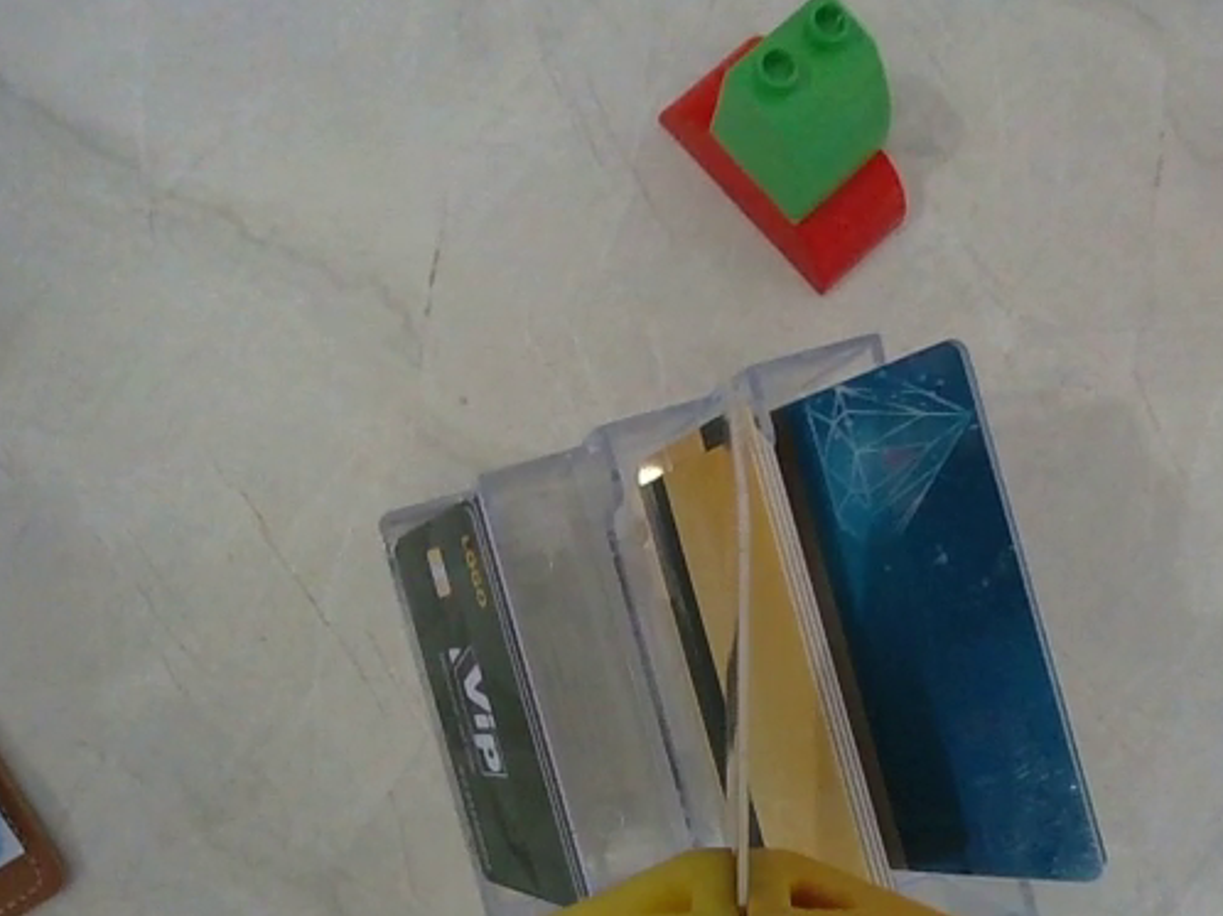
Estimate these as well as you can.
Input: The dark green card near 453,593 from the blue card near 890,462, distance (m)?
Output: 0.11 m
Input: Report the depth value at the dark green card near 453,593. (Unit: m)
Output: 0.21 m
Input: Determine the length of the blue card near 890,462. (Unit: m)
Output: 0.08 m
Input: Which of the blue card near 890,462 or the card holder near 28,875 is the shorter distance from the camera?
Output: The blue card
